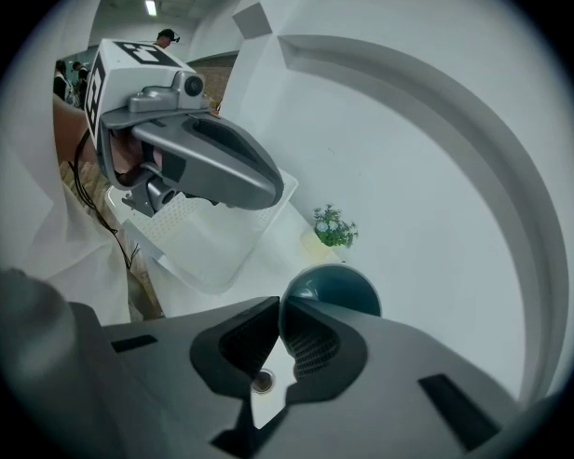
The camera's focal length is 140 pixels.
far object the point at x=227, y=257 vs the point at x=407, y=248: The point at x=407, y=248.
the point at x=356, y=290 / the point at x=358, y=113 distance: 661 millimeters.
depth of the point at x=372, y=257: 566 millimeters.
straight-line distance the point at x=372, y=257 to the point at x=255, y=110: 1113 millimeters.
nearer the camera, the point at x=303, y=205 or the point at x=358, y=113: The point at x=358, y=113.
